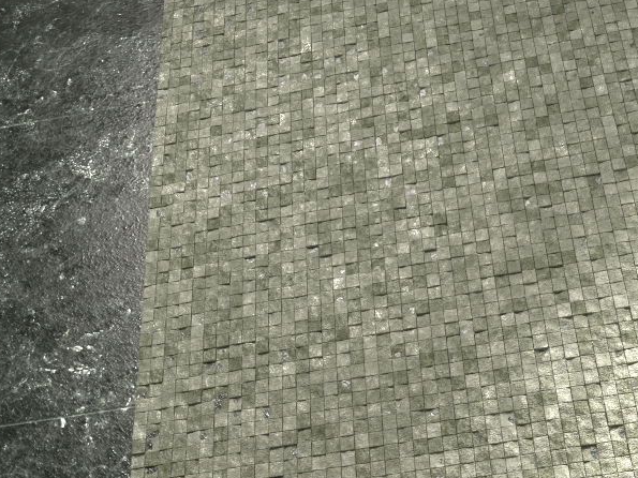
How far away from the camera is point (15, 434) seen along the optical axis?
1.49m

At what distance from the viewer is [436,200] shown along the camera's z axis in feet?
4.78

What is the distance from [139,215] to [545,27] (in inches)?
29.6

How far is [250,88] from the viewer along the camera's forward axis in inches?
65.5

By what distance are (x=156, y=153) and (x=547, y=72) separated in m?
0.68

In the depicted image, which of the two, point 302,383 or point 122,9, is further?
point 122,9

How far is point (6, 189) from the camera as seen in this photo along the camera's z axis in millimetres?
1716

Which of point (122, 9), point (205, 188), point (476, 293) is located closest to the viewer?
point (476, 293)

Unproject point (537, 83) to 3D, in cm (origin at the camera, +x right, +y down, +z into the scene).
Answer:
(36, -26, 150)

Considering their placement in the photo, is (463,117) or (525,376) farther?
(463,117)

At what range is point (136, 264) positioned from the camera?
1566 mm

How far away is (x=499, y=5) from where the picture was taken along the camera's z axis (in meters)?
1.60

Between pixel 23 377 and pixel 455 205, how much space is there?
71 centimetres

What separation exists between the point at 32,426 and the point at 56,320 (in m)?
0.17

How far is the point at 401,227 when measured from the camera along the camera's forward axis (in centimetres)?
145

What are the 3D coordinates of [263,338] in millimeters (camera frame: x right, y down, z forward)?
(-80, 147, 1438)

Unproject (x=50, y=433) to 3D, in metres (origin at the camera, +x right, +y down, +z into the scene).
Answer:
(-0.39, 0.28, 1.47)

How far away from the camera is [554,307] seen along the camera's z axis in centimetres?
132

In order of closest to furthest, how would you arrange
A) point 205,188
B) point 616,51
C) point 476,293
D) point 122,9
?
point 476,293 < point 616,51 < point 205,188 < point 122,9

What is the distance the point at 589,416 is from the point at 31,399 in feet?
2.74

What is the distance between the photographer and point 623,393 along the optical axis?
124 cm

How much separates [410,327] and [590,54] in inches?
21.7

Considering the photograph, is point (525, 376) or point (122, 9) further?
point (122, 9)
